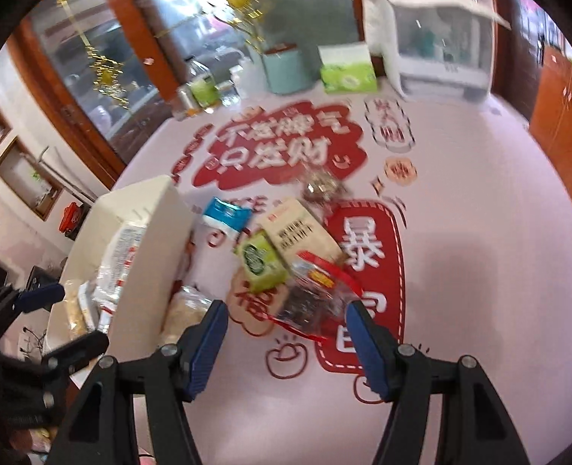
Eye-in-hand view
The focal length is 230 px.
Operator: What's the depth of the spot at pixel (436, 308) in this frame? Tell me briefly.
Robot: The distance from the camera to the spot at pixel (436, 308) is 19.4 cm.
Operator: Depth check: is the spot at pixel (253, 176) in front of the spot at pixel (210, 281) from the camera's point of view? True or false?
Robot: False.
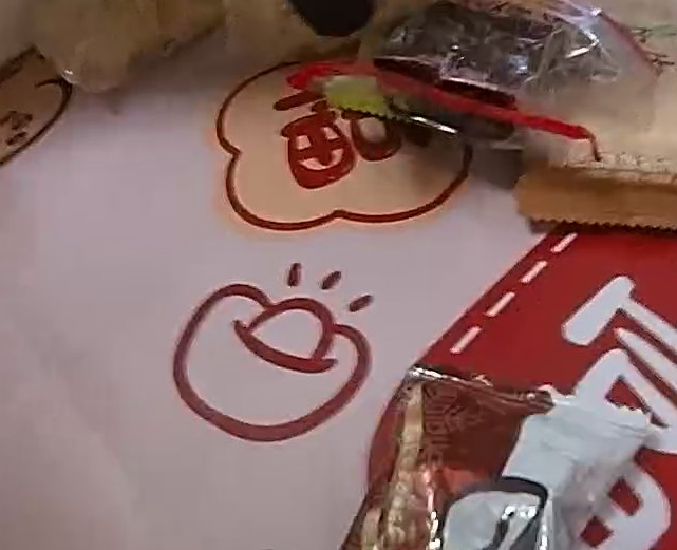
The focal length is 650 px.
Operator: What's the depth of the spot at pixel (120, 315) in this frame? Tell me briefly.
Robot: The distance from the camera to the spot at pixel (120, 315) is 15.8 cm.
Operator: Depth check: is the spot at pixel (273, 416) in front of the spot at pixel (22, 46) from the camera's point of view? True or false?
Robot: True.
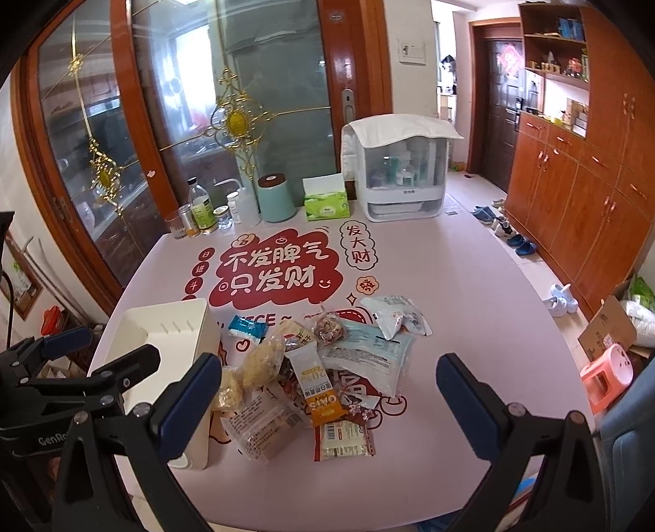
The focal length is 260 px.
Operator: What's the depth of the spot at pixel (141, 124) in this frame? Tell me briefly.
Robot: The distance from the camera to the spot at pixel (141, 124) is 58.3 cm.
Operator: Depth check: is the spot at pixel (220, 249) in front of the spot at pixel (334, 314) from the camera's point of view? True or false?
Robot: False.
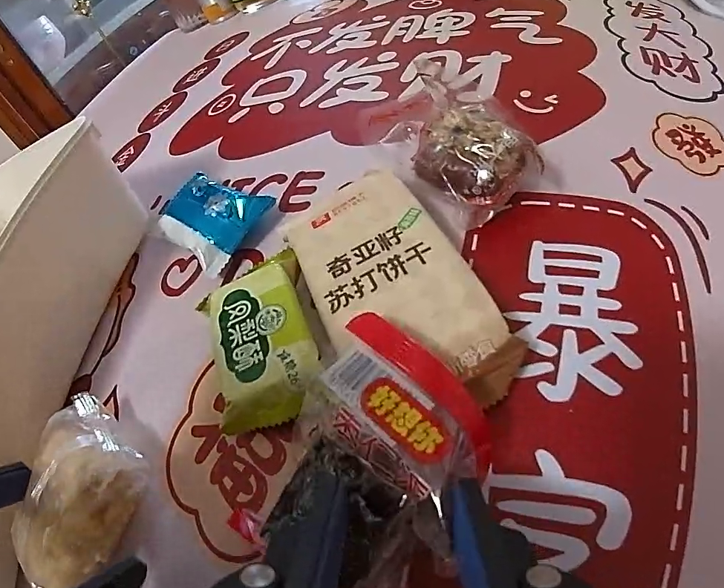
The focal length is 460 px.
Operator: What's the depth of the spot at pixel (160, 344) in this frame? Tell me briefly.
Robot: The distance from the camera to the spot at pixel (160, 344) is 21.3 cm.
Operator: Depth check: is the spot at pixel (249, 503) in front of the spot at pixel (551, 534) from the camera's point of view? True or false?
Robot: False.
